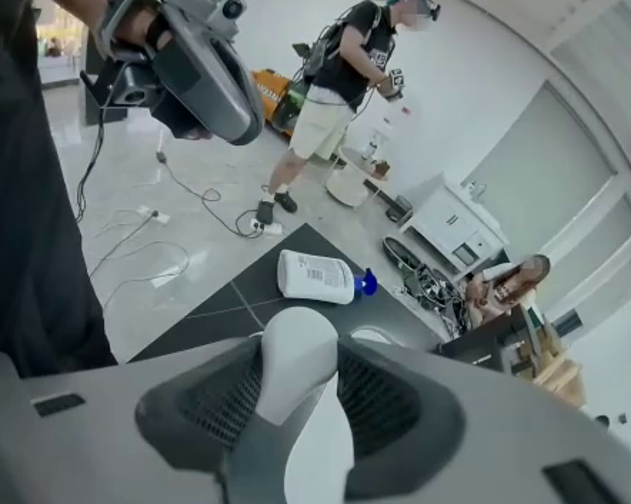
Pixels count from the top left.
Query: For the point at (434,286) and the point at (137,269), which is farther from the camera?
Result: the point at (434,286)
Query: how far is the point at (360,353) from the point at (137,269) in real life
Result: 45.0 in
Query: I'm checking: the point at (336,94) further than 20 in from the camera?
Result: yes
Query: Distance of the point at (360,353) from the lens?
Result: 3.8 in
